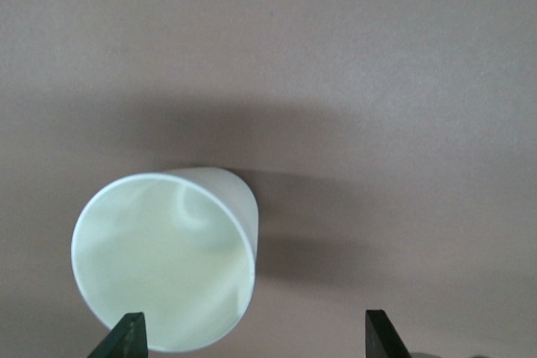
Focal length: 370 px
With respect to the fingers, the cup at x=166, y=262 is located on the left.
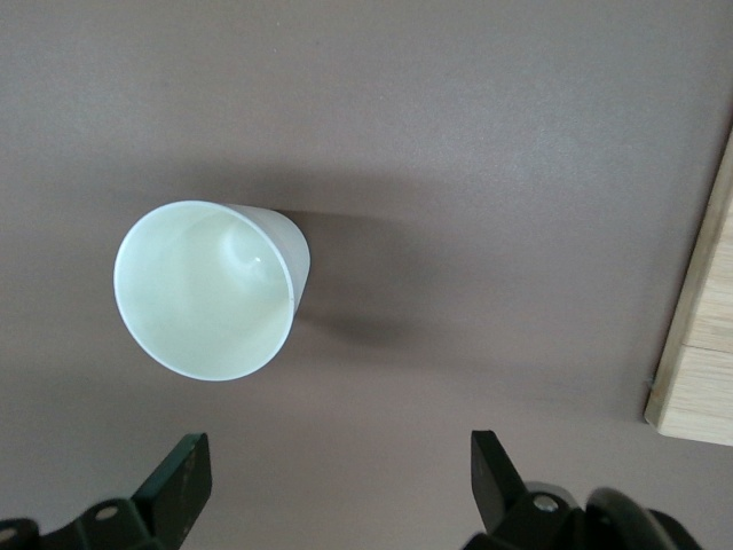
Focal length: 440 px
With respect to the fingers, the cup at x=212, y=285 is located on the left.
